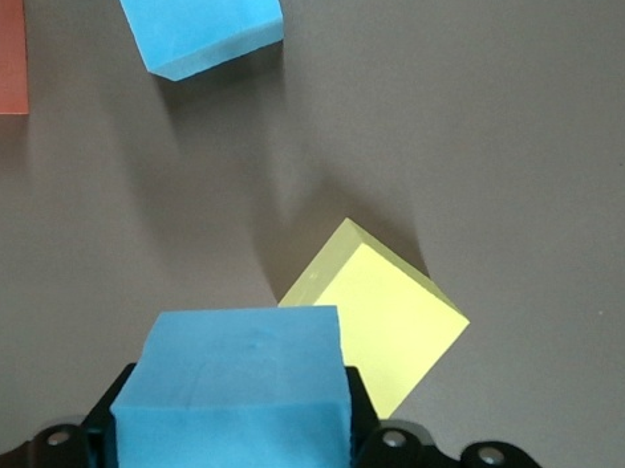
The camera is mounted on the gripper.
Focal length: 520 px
Work out how far pixel (617, 64) is from the camera's viewpoint.

about 27.1 cm

How far into the scene is the light blue cube at (232, 414), counting from the camera?

about 12.2 cm

Depth of pixel (560, 284) from the viewer?

about 29.5 cm

How far off is pixel (85, 325) from whoever took this picture?

about 28.3 cm

what is distance of pixel (207, 88) to the camera

about 25.9 cm

Range to pixel (532, 249)?

about 29.0 cm

Please tell me the depth of pixel (205, 336) as seen from the camera.

about 15.3 cm

What is the Euclidean distance between pixel (532, 249) and the light blue cube at (232, 414)?

about 22.1 cm

